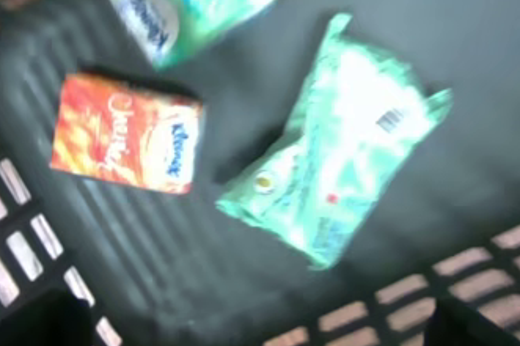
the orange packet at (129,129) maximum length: 7.2 cm
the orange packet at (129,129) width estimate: 4.9 cm
